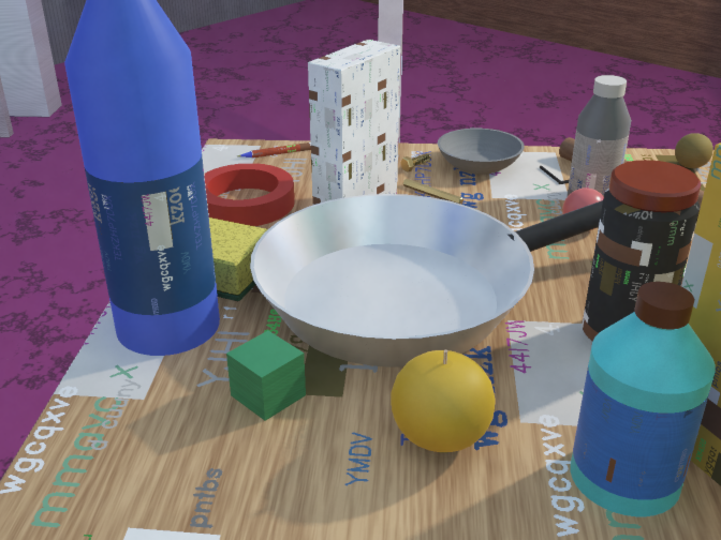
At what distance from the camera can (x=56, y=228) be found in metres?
2.25

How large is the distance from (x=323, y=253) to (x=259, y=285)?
0.438 ft

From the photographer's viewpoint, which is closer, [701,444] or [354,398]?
[701,444]

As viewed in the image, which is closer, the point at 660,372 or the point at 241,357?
the point at 660,372

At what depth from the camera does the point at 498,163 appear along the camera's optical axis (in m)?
0.92

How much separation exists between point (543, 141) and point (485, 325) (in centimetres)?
222.4

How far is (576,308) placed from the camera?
0.72 m

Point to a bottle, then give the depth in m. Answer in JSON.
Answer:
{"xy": [643, 405], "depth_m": 0.481}

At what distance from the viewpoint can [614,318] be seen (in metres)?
0.65

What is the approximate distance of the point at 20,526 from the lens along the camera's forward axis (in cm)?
51.2

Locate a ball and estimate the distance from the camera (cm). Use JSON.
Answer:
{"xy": [693, 150], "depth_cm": 94.2}

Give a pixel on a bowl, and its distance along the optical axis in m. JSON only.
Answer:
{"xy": [480, 149], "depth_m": 0.999}

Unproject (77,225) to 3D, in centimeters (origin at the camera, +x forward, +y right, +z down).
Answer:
(226.5, -78.6, -12.4)

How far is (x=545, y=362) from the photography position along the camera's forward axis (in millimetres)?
658

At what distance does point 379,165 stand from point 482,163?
13.8 cm

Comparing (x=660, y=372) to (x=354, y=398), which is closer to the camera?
(x=660, y=372)

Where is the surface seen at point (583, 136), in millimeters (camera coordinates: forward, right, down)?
(850, 225, -135)

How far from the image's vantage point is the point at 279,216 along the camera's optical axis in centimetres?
86.4

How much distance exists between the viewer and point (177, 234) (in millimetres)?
615

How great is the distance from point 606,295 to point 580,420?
14.5cm
